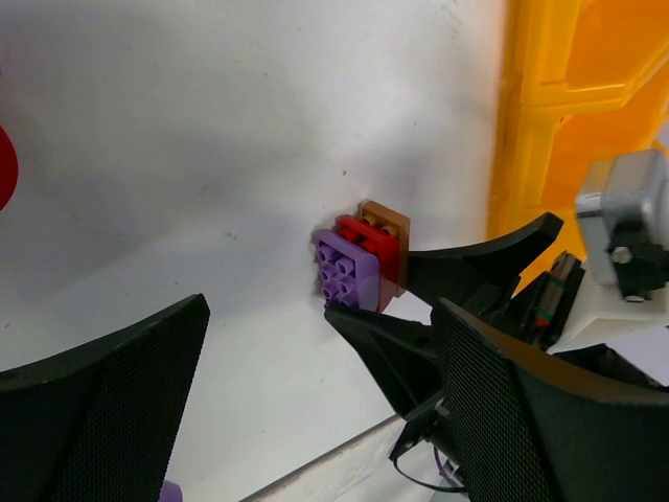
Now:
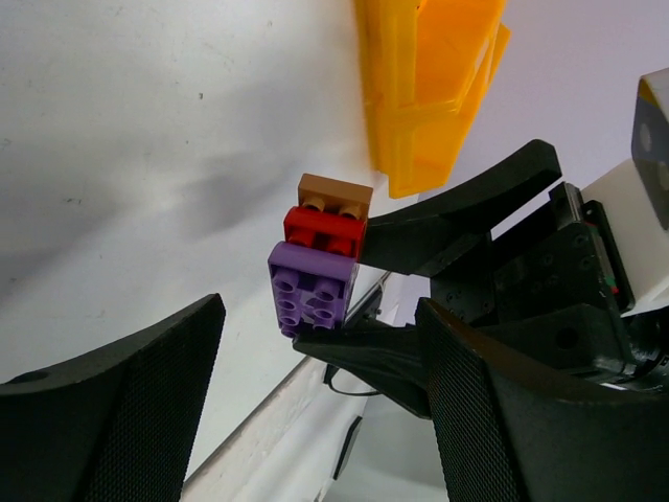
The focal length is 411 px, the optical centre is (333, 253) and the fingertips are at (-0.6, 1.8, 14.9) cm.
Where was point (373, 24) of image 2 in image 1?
[511, 131]
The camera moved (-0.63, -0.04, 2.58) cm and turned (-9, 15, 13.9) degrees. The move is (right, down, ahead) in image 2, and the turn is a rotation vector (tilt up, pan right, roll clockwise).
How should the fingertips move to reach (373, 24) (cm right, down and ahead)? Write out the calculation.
Same point in image 1: (511, 131)
Lens distortion: small
Without the rotation = (511, 131) rotated by (9, -15, -13.9) degrees = (361, 41)
Parallax in y = 41 - 24 = 17 px
Pixels from centre = 41 - 253 = -212 px
Depth = (focal length · move down - pixels from centre · move ahead) / parallax = (411 · (-0.04) - (-212) · 2.58) / 17 = (-16.44 - (-546.96)) / 17 = 530.52 / 17 = 31.2 cm
Right of the camera ≈ 3.1 cm
Down from the camera ≈ -17.6 cm
From the fingertips = (right, down, depth) - fingertips = (3.1, -17.6, 31.2) - (-0.6, 1.8, 14.9) = (3.7, -19.4, 16.3) cm
If I closed now, would that point be between the fingertips? no
